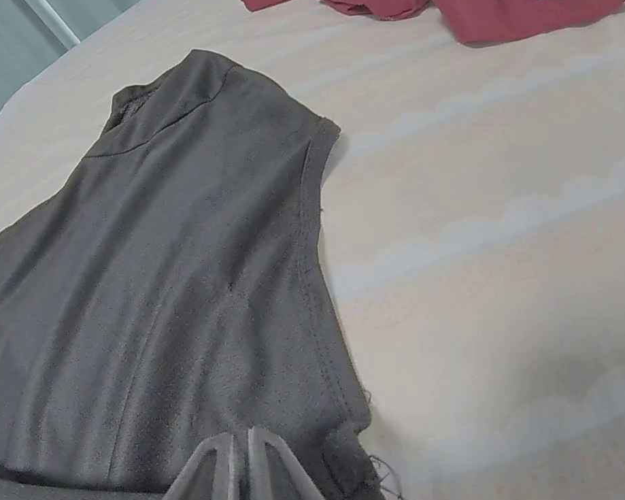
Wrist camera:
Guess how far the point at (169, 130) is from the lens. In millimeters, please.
Somewhere near 258 millimeters.

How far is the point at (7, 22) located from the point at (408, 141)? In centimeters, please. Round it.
About 182 centimeters, straight-line.

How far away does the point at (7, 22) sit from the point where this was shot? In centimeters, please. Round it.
The depth is 99 centimeters.

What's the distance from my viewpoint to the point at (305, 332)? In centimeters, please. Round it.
It's roughly 14 centimeters from the lens.

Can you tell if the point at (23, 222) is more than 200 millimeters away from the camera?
yes

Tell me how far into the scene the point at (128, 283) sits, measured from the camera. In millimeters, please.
Close to 184 millimeters.

